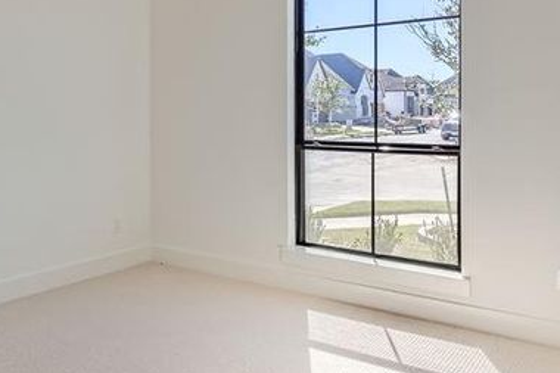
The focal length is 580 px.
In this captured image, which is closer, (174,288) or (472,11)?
(472,11)

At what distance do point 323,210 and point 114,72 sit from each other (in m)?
1.81

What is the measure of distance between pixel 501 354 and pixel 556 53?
4.81ft

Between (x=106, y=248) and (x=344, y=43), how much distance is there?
7.24ft

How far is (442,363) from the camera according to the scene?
2843mm

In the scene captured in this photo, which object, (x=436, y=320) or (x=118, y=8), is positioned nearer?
(x=436, y=320)

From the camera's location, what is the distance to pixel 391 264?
3.53 metres

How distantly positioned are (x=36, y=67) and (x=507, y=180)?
287 cm

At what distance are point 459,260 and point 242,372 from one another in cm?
139

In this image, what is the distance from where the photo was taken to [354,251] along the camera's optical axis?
3.74 metres

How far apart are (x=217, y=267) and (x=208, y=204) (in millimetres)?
451

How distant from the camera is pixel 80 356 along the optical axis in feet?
9.21

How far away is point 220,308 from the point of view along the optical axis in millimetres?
3513

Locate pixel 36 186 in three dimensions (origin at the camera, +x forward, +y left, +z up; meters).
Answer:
(3.68, 1.58, 0.00)

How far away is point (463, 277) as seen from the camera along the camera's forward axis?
3262mm

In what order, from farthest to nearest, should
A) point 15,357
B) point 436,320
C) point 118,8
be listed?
point 118,8 > point 436,320 > point 15,357

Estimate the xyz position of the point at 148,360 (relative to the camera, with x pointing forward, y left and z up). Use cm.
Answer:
(279, 63, -80)

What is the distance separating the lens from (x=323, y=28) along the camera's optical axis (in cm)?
373

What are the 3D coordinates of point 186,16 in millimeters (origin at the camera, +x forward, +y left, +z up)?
(4182, 702, 1262)

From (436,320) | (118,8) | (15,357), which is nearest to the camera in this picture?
(15,357)

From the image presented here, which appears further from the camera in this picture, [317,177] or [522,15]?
[317,177]

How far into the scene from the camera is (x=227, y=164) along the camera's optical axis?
4.09 meters

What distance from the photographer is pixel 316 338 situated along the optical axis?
310 centimetres
